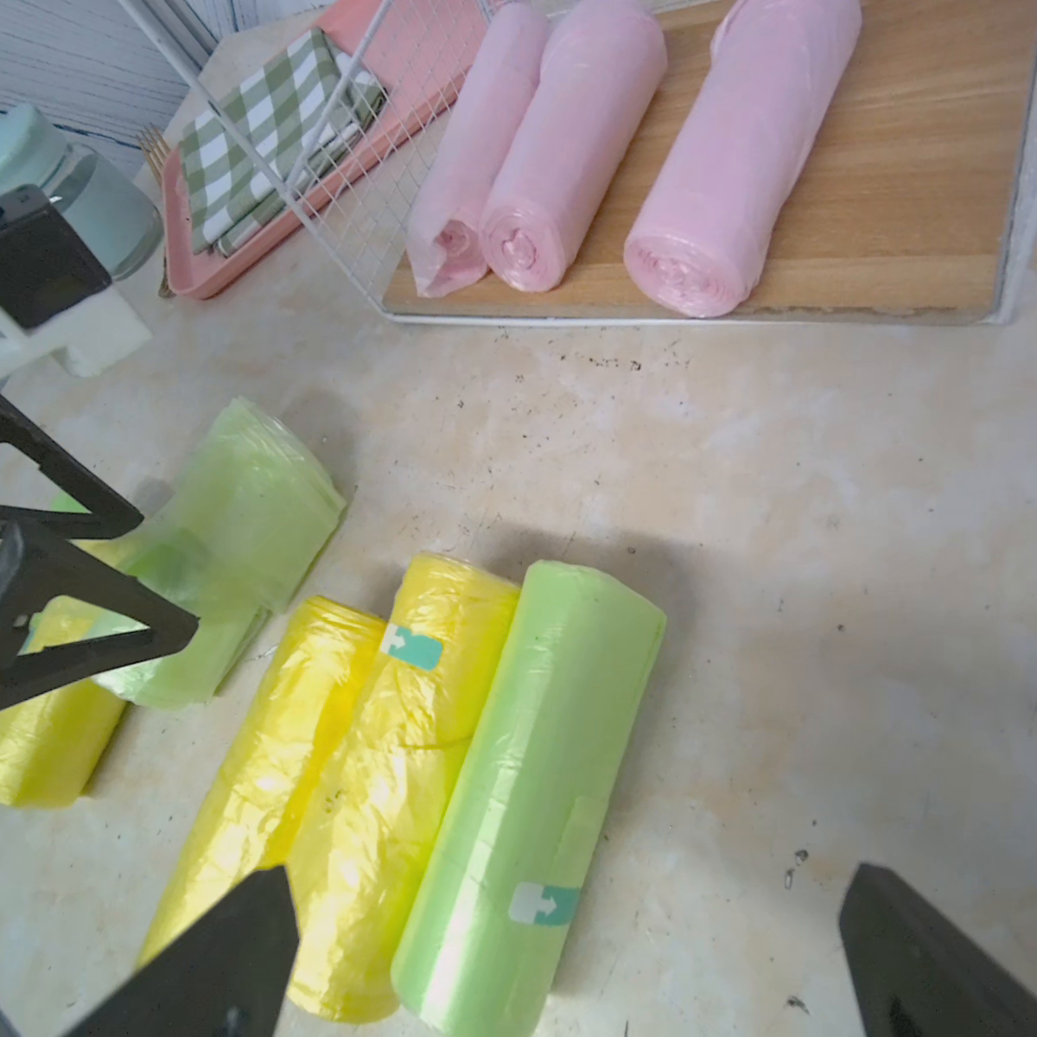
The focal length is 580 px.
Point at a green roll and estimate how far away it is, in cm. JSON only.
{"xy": [494, 909], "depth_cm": 16.0}
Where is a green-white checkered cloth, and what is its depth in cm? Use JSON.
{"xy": [276, 105], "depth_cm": 46.2}
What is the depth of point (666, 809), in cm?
19.4
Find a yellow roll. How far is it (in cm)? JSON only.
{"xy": [356, 862], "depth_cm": 18.1}
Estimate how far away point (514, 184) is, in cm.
24.5
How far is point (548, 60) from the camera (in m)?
0.275
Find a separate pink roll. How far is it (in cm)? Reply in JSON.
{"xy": [783, 45], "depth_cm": 21.8}
